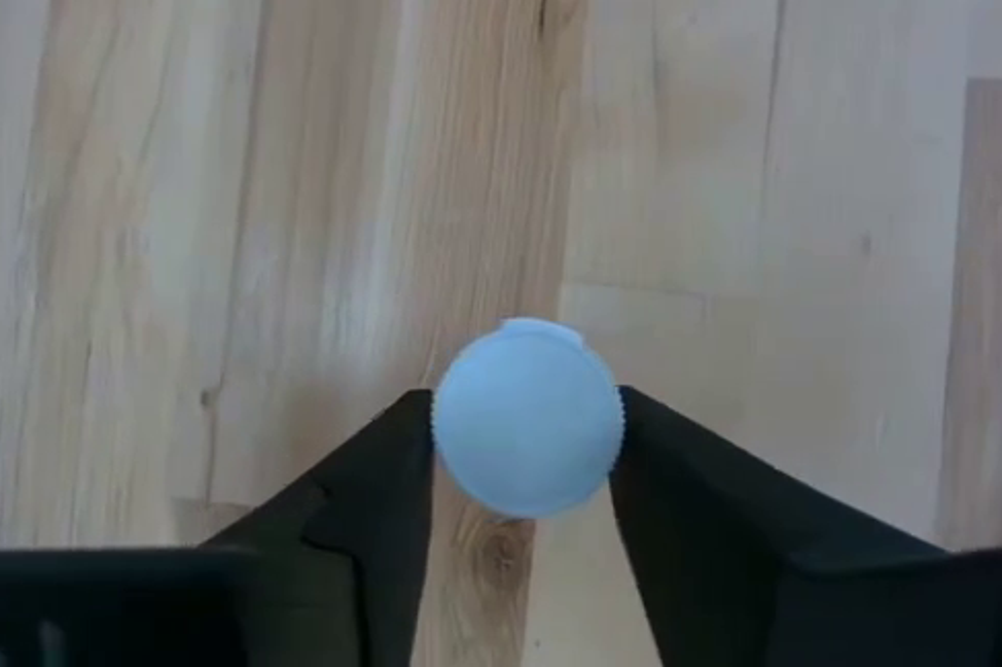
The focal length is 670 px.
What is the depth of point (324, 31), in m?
0.163
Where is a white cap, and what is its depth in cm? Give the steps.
Pixel: (527, 416)
Edges: (460, 352), (597, 488)
Span in the image = √((597 − 460)² + (488 − 352)²) = 193 px
Physical span ≈ 2.7 cm
Depth = focal length × physical span / span in the image = 670 × 2.7 / 193 = 9.4 cm
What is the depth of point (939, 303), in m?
0.152
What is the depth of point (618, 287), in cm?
15.7
